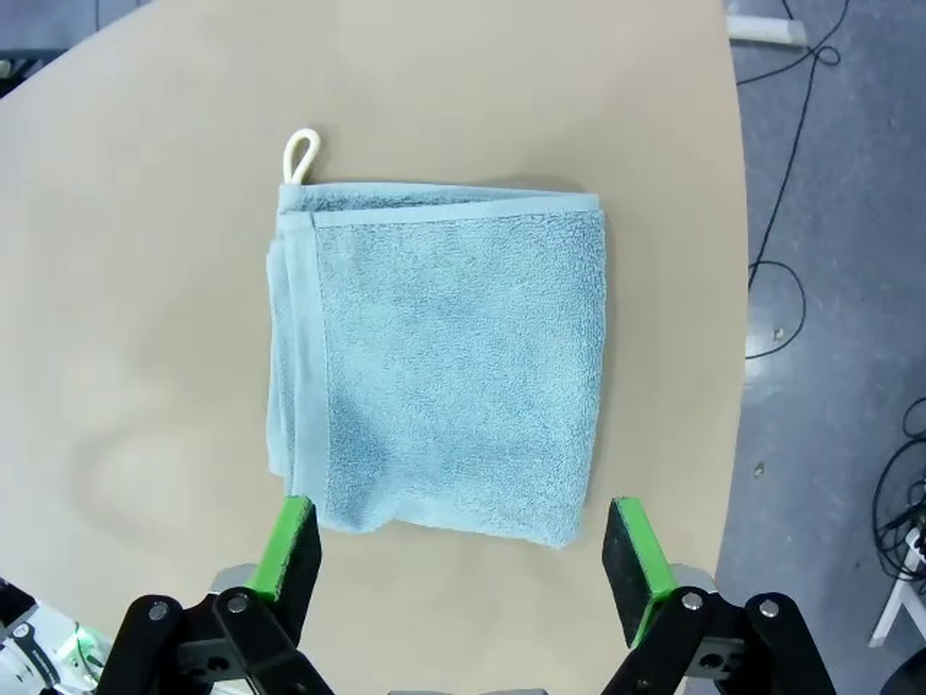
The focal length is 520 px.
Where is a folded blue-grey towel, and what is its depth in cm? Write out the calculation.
Position in the image: (442, 378)
Endpoints: (422, 524), (442, 186)
Span in pixels = √((442 - 422)² + (524 - 186)²) = 339 px
True span ≈ 17.6 cm
Depth = focal length × true span / span in pixels = 520 × 17.6 / 339 = 27.0 cm
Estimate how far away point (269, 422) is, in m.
0.291
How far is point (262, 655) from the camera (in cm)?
7.7
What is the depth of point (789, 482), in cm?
115.5
